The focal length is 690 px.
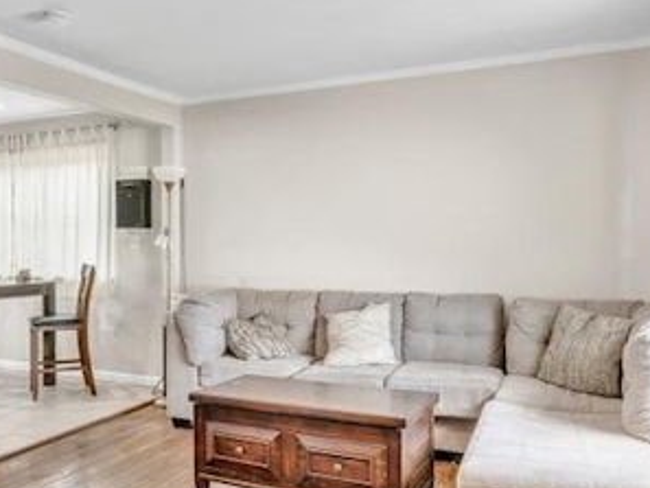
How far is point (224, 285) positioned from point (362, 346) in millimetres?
1574

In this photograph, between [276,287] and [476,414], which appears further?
[276,287]

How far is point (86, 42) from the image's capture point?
401cm

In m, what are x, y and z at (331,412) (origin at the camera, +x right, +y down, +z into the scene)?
(0.01, 0.73, 3.04)

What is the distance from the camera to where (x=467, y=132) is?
495cm

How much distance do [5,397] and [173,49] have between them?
9.93 ft

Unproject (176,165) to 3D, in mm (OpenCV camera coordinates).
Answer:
(-1260, -660, 5681)

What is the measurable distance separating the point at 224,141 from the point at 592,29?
272 cm

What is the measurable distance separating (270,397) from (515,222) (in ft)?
7.69

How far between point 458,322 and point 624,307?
3.08ft

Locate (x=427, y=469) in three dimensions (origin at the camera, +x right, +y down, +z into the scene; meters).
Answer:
(0.46, 1.05, 3.32)

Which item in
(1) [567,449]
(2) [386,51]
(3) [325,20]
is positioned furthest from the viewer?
(2) [386,51]

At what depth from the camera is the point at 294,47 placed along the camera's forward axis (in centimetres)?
432

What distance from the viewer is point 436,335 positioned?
467 cm

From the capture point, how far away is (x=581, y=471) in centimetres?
243

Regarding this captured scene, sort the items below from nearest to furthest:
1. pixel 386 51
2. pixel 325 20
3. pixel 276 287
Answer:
pixel 325 20, pixel 386 51, pixel 276 287

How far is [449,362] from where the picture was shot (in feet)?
15.1

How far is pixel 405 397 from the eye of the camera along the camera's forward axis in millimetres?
3360

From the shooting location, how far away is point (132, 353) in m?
5.88

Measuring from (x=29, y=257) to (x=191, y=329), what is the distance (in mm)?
2619

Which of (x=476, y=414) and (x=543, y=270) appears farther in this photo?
(x=543, y=270)

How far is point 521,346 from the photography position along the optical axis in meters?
4.43

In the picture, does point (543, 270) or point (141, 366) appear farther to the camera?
point (141, 366)
